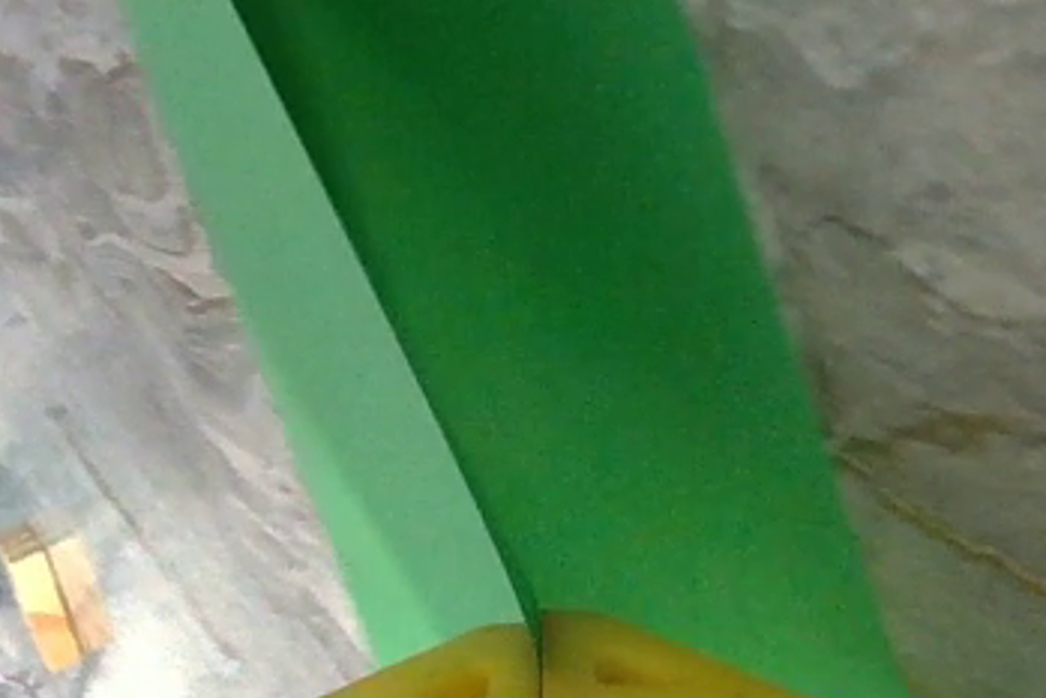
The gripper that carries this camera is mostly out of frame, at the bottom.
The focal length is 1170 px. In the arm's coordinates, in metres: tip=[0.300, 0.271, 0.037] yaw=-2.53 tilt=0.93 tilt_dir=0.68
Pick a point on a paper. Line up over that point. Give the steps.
Paper: at (436, 55)
Spot straight below the gripper: (723, 563)
Gap right in the picture ≈ -0.040 m
Gap up in the picture ≈ 0.038 m
Picture right, in the arm's axes = (cos(yaw), sin(yaw)) = (cos(-2.53), sin(-2.53)) = (-0.819, -0.574)
Picture up, in the arm's axes = (-sin(yaw), cos(yaw)) = (0.574, -0.819)
Move = gap right × picture right + gap up × picture up = -0.040 × (-0.819, -0.574) + 0.038 × (0.574, -0.819) = (0.055, -0.008) m
Goal = tip + move = (0.300, 0.271) + (0.055, -0.008) = (0.355, 0.263) m
Distance to move = √(0.055² + (-0.008)²) = 0.056 m
Lined up before moving (within 0.02 m)? 0.056 ≥ 0.02, so no
